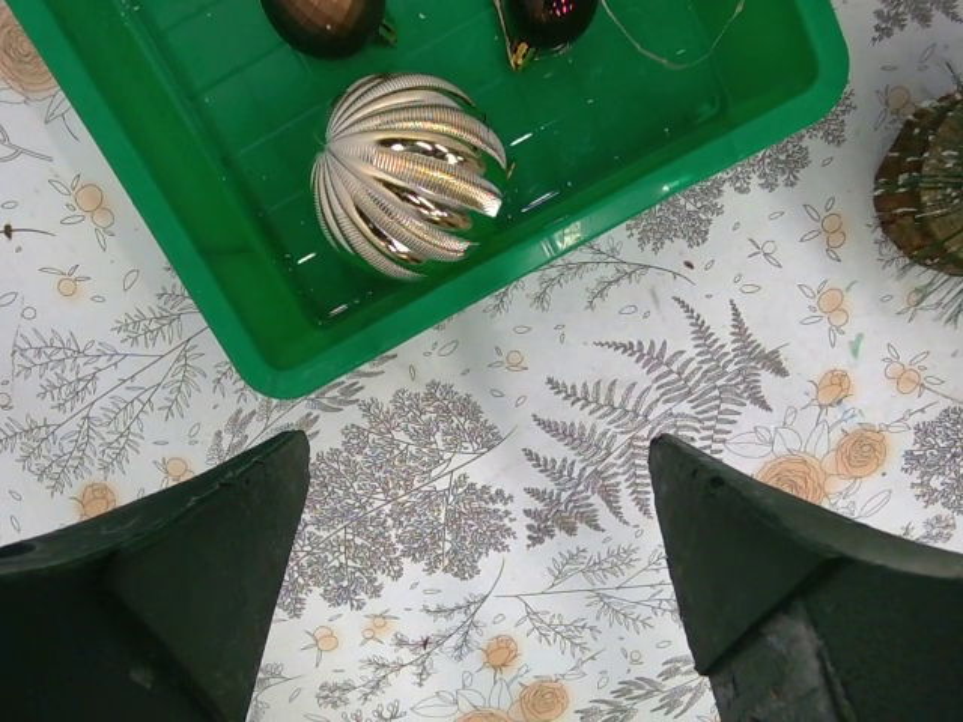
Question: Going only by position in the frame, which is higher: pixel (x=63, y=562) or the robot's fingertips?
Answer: The robot's fingertips.

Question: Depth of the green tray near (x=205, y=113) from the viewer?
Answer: 25.5 centimetres.

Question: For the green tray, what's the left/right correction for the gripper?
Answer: 12.1 centimetres left.

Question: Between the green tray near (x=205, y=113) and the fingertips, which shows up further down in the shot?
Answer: The fingertips.

